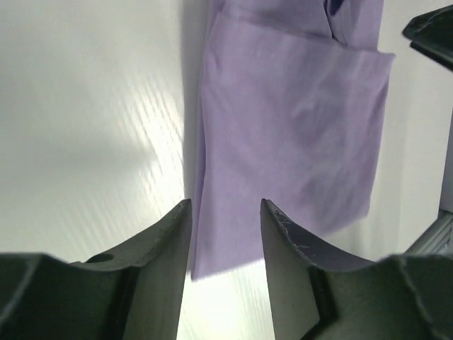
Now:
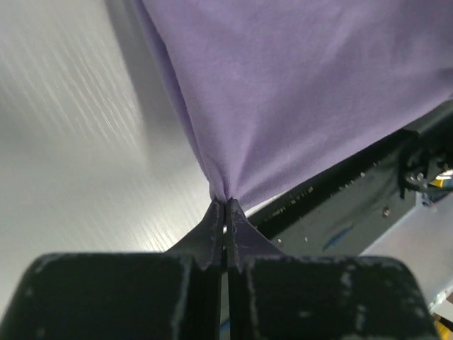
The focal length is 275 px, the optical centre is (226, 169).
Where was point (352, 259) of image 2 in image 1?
on the gripper
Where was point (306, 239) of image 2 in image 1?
out of view
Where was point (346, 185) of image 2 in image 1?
out of view
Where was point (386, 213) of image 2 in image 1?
out of view
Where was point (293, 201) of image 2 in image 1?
out of view
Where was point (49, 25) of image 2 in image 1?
out of view
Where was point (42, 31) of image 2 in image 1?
out of view
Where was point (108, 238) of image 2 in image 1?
out of view
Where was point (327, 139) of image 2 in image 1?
out of view
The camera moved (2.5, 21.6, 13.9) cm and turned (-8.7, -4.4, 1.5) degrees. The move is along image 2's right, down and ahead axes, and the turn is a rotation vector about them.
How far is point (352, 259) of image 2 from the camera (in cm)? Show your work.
In image 1: it moves with the camera, so can't triangulate
Estimated depth ≈ 3.3 cm
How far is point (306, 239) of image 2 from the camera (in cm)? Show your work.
In image 1: out of view, so can't triangulate
Estimated depth ≈ 26.5 cm
